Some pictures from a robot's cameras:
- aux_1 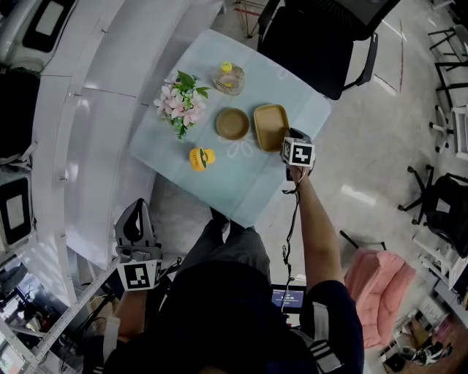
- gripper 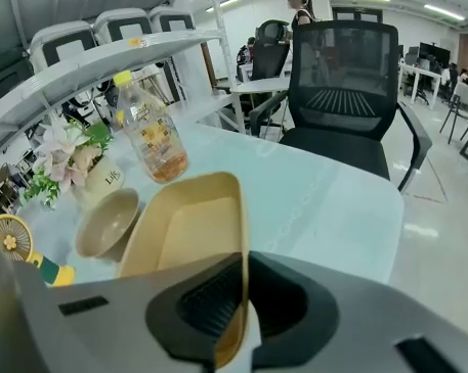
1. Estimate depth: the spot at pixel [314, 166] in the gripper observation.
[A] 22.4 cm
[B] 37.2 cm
[A] 22.4 cm
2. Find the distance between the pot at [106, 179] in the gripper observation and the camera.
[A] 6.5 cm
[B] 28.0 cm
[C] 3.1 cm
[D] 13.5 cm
[B] 28.0 cm
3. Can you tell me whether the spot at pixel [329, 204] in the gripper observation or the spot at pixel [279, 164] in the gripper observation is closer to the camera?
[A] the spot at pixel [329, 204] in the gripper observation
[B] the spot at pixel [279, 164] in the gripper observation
[A] the spot at pixel [329, 204] in the gripper observation
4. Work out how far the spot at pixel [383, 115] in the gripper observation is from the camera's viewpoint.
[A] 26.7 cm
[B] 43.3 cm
[B] 43.3 cm
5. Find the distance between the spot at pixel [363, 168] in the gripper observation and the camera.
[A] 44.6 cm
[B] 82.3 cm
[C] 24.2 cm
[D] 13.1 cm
[A] 44.6 cm
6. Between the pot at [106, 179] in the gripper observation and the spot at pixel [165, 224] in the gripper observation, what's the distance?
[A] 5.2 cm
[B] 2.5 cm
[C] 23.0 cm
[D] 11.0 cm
[C] 23.0 cm
